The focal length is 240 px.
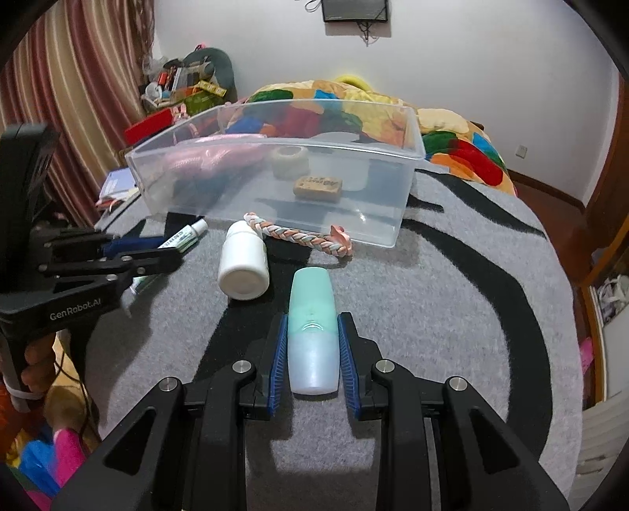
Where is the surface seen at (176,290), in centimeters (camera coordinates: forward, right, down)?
(15.1, -9.2, 2.0)

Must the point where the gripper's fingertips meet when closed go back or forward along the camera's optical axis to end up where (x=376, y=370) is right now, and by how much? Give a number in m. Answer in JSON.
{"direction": "back", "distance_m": 0.054}

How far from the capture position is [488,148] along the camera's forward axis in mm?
523

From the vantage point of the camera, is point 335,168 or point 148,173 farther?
point 148,173

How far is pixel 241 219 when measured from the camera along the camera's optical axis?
0.637ft

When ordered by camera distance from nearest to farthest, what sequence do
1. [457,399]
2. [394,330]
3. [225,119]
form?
[457,399]
[394,330]
[225,119]

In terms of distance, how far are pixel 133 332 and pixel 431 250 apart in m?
0.216

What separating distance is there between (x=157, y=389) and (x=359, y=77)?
5.814 feet

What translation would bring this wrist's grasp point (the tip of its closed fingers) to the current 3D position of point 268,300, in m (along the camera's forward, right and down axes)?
(0.012, -0.025, -0.014)

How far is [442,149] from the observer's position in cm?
51.0

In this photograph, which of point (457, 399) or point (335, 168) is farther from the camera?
point (335, 168)

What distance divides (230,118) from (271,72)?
5.240 ft

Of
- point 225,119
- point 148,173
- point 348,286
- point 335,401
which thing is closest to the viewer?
point 335,401

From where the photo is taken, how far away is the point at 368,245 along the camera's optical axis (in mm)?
168

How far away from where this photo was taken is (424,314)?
125mm

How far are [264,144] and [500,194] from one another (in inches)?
10.50

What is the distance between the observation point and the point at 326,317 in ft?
0.376

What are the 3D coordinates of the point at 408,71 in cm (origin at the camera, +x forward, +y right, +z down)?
(109.8, 63.3, -121.4)

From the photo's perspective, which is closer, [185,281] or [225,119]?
[185,281]

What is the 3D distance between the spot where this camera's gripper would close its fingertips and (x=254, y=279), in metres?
0.041

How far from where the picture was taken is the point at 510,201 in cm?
20.4

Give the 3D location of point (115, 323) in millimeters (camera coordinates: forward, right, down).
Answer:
(132, -142, 46)

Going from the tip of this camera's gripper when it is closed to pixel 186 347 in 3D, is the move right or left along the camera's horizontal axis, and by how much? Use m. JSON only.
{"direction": "left", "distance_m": 0.072}

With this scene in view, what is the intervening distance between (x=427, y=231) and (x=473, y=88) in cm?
167.9

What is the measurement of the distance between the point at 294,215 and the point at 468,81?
171.9cm

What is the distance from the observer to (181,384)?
6.6 cm

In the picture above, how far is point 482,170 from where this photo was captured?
17.36 inches
